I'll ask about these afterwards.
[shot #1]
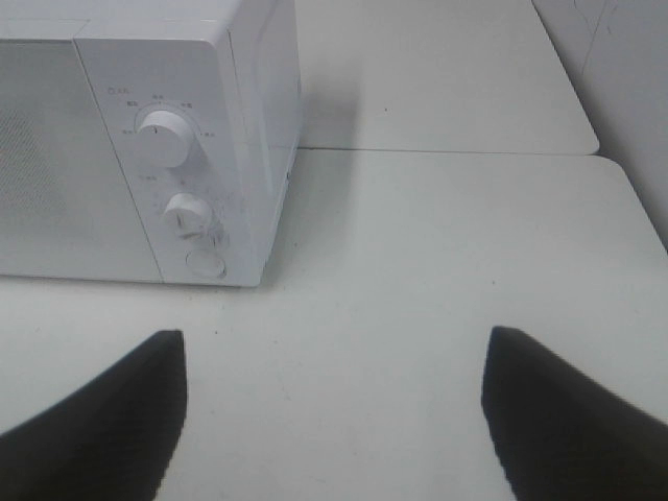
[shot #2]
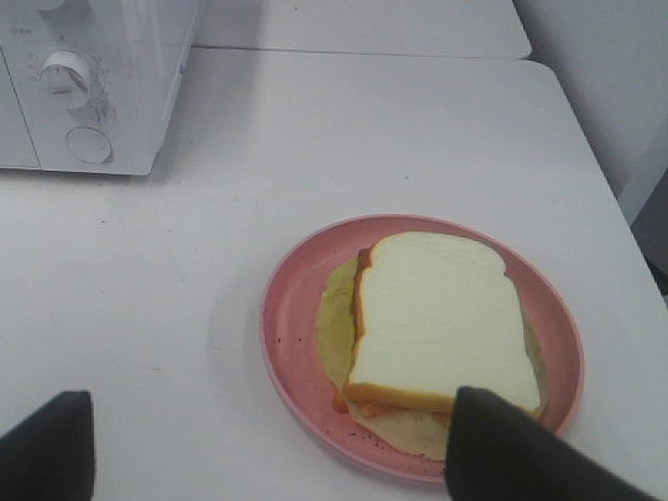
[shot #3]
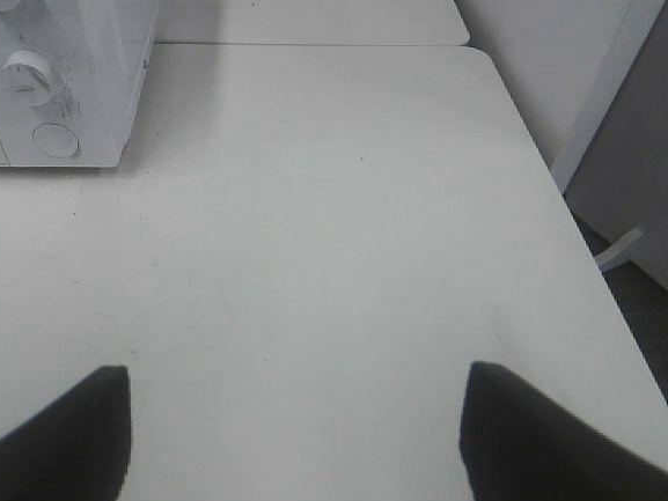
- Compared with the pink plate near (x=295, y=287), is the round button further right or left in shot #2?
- left
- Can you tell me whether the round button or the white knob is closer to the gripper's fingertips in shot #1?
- the white knob
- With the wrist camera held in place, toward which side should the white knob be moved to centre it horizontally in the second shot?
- right
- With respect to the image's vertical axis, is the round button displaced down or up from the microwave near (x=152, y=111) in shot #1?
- down
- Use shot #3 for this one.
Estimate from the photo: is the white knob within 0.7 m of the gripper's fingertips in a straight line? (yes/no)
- yes
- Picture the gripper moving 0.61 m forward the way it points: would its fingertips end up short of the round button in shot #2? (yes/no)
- no
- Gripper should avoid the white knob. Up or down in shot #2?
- down
